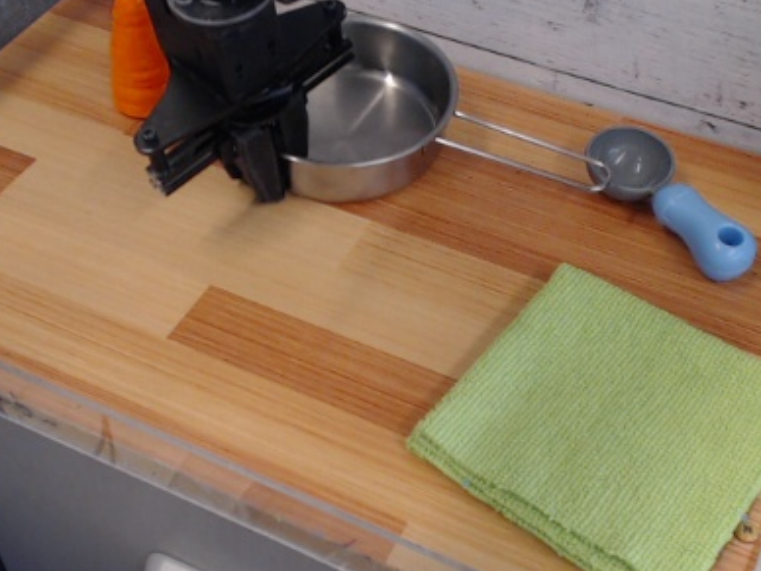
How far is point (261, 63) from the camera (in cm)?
44.7
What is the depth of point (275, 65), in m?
0.454
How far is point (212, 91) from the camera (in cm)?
45.3
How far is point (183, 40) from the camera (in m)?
0.444
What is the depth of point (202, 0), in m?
0.416
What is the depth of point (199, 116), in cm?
44.5
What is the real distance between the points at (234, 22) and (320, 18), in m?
0.066
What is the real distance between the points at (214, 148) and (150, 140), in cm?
3.3
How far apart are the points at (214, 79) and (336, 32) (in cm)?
6.3
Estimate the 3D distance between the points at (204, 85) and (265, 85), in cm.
2.3
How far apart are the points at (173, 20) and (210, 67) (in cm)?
2.2
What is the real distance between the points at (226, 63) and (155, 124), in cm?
3.7
